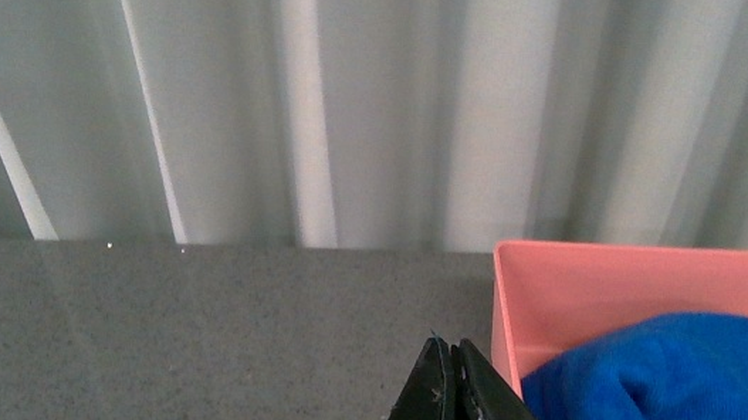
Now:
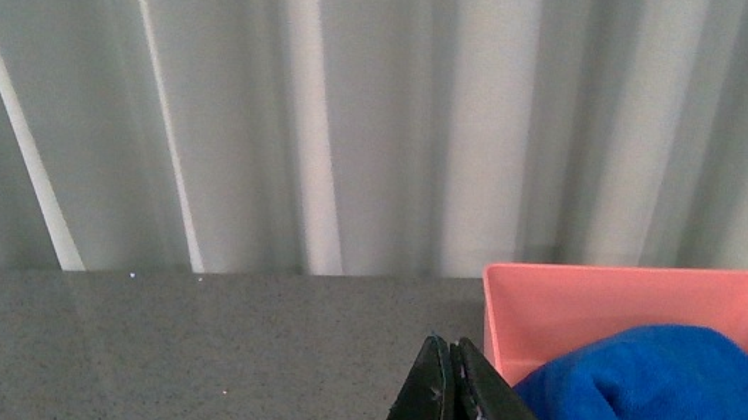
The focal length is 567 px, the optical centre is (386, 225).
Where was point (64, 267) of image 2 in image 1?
[35, 236]
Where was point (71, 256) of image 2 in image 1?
[42, 223]
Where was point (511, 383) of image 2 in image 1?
[520, 377]
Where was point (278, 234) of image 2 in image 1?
[268, 203]
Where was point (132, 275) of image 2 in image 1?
[109, 246]
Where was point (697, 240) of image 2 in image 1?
[723, 216]
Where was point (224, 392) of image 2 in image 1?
[205, 378]
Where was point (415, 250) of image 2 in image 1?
[416, 222]
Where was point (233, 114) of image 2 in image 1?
[216, 69]
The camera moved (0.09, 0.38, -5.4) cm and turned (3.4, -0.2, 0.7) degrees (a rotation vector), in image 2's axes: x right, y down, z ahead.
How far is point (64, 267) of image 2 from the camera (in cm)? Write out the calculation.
Match in image 1: (35, 236)
Lens distortion: small
Corrected for the turn = (35, 236) rotated by (-3.4, 0.2, -0.7) degrees = (37, 274)
Shift in x = 37 - 64 = -27 px
Pixels from centre = 37 - 386 = -349 px
Depth = (focal length * move right - pixels from centre * move ahead) / shift = (567 * 0.09 - (-349) * (-5.4)) / (-27) = (51.03 - 1884.6) / (-27) = -1833.57 / (-27) = 67.9 cm
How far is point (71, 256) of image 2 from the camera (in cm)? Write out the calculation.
Match in image 1: (42, 223)
Lens distortion: small
Corrected for the turn = (42, 223) rotated by (-3.4, 0.2, -0.7) degrees = (44, 261)
Shift in x = 44 - 71 = -27 px
Pixels from centre = 44 - 386 = -342 px
Depth = (focal length * move right - pixels from centre * move ahead) / shift = (567 * 0.09 - (-342) * (-5.4)) / (-27) = (51.03 - 1846.8) / (-27) = -1795.77 / (-27) = 66.5 cm
